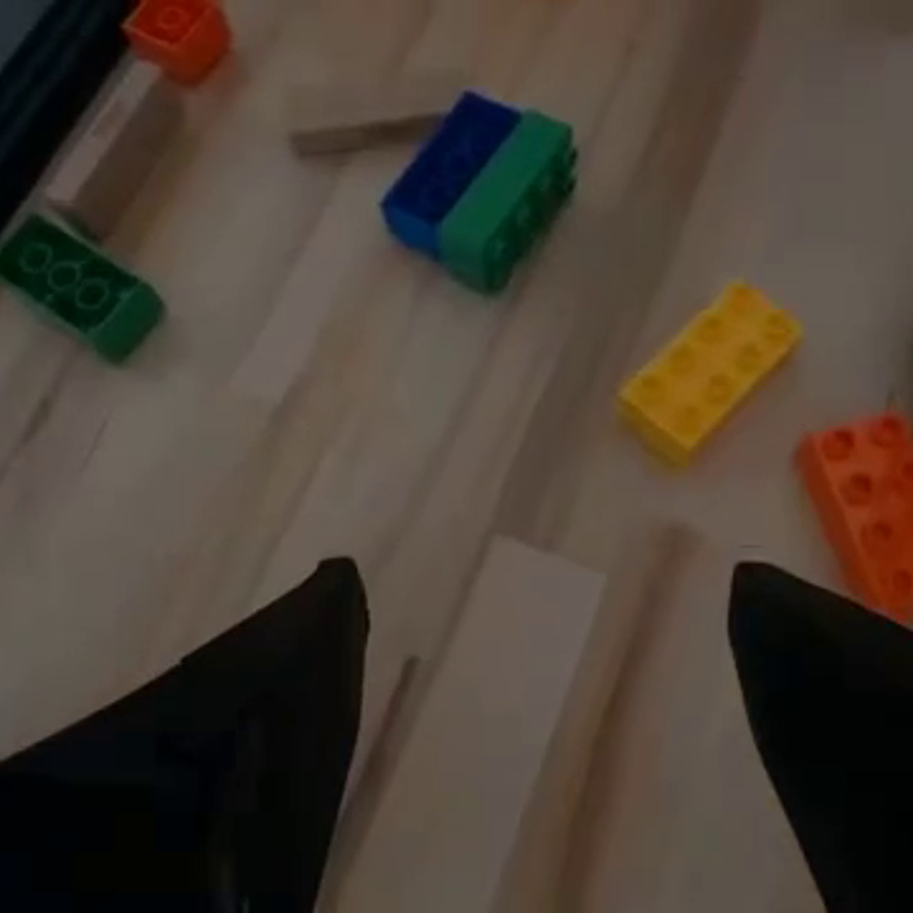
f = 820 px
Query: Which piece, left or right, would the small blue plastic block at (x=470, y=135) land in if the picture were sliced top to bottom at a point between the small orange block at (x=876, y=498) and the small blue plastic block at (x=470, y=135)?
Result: left
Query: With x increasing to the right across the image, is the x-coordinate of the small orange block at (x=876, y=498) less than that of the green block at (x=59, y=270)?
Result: no
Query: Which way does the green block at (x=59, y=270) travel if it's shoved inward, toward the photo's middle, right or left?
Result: right
